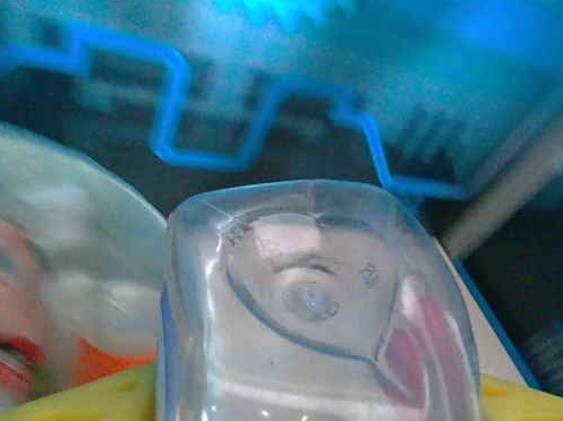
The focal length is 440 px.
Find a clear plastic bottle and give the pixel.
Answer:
(321,342)

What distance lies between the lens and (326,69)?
542mm

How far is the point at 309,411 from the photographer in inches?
2.60

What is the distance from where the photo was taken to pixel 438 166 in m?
0.754

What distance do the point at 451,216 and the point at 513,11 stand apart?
1.413ft

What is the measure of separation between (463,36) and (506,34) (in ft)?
0.224

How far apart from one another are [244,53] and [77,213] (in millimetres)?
272

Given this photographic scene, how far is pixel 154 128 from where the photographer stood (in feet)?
1.748

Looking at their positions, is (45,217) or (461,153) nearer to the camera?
(45,217)

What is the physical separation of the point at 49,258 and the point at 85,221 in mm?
39

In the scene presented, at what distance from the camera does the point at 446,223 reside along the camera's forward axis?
0.904 m

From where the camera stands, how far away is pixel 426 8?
0.517m

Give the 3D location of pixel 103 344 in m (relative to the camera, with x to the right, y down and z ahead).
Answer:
(-0.096, 0.073, 0.239)

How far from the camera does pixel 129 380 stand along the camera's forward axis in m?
0.081

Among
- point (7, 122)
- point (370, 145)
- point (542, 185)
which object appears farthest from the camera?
point (542, 185)

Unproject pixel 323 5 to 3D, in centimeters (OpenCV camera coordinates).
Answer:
(4.6, -22.1, 48.0)

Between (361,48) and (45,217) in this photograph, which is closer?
(45,217)

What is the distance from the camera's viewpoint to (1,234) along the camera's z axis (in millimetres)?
308
